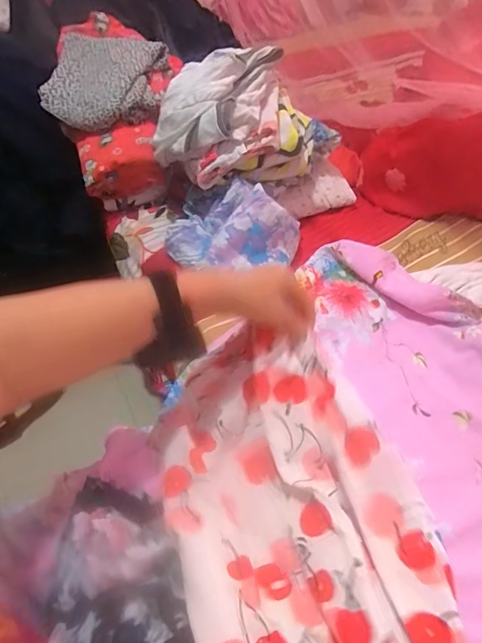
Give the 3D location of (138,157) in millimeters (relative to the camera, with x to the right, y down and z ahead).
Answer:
(-164, -262, 698)

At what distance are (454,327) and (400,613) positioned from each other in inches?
13.95

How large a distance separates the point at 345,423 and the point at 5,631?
1.062 ft

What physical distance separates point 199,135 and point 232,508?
19.40 inches

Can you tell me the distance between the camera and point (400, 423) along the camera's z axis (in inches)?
20.46

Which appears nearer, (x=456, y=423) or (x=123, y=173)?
(x=456, y=423)

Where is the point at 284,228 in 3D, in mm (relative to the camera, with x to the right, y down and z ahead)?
(64, -138, 643)

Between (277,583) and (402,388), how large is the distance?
27.2 cm

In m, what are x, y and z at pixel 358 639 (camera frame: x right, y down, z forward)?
(0.092, 0.248, 0.348)

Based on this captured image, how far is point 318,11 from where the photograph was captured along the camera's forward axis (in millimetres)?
1487

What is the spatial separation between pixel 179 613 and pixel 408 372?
0.373 metres

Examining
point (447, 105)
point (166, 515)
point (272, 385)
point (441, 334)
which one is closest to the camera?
point (166, 515)

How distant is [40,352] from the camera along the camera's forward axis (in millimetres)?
352

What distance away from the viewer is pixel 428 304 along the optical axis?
0.596 metres

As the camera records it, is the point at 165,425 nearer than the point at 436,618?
No

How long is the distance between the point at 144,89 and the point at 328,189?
0.346 m

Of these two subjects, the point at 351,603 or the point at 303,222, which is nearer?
the point at 351,603

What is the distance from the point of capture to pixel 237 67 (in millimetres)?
634

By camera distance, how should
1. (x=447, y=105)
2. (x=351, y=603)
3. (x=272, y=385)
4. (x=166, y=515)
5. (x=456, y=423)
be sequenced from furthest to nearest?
(x=447, y=105) → (x=456, y=423) → (x=272, y=385) → (x=166, y=515) → (x=351, y=603)

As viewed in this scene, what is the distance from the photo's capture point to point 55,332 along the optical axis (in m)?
0.357

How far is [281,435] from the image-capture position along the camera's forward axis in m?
0.456

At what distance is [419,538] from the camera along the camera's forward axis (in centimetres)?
40.4

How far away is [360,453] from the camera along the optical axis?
437mm
